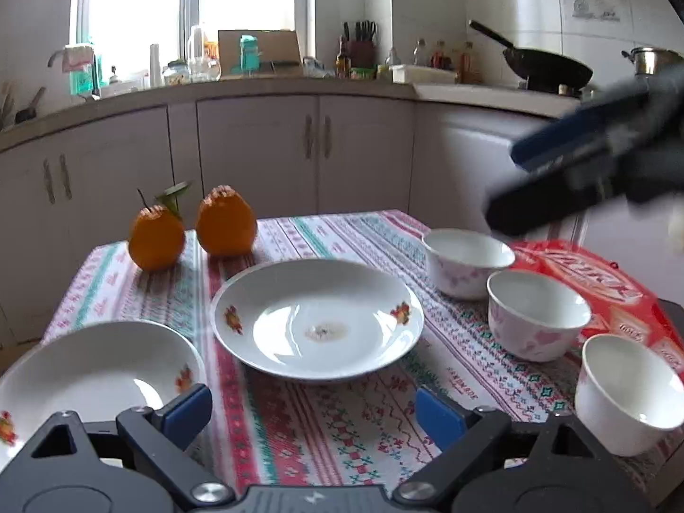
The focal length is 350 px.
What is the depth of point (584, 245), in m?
0.64
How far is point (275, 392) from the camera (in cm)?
25.5
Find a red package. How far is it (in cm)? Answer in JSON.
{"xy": [613, 315], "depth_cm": 36.1}
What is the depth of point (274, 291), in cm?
35.3
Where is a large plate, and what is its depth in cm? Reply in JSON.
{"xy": [303, 319], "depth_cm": 33.4}
